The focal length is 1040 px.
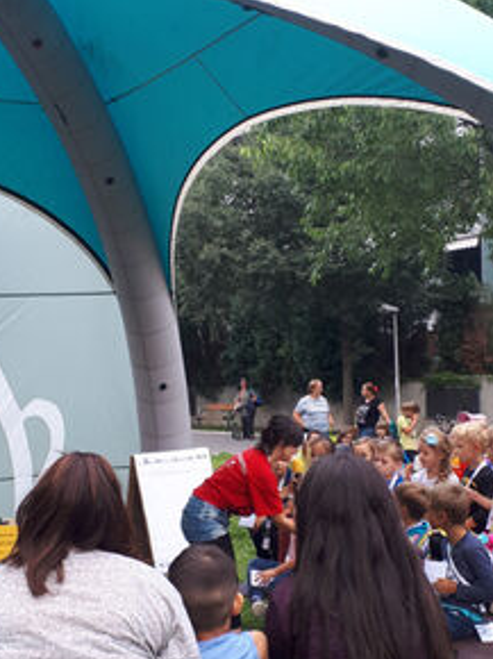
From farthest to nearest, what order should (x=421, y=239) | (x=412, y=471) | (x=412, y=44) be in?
(x=421, y=239)
(x=412, y=471)
(x=412, y=44)

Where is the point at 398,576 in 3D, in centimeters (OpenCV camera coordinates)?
(39, 64, 264)

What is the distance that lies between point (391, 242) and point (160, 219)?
1520 centimetres

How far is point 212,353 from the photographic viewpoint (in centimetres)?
4163

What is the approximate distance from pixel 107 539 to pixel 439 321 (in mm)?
34240

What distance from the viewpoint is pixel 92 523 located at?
2.47m

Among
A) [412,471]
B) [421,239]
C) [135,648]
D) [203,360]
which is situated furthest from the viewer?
[203,360]

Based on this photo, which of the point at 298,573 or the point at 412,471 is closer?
the point at 298,573

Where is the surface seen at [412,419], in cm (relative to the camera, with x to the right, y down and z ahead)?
(243, 132, 1515)

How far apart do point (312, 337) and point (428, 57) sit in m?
31.7

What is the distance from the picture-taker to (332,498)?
2669mm

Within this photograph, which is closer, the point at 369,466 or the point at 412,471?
the point at 369,466

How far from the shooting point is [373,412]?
21015 mm

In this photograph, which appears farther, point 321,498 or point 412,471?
point 412,471

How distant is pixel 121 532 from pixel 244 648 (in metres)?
0.51

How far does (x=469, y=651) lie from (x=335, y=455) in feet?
6.32

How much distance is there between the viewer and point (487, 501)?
649 centimetres

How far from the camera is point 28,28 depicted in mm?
7392

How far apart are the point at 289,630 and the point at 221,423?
34.3 metres

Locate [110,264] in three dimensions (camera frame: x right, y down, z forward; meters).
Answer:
(-1.18, -0.55, 8.99)

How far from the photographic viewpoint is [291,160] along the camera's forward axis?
905 inches

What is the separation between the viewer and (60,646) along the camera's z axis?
2.30m

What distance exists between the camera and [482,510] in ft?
21.7
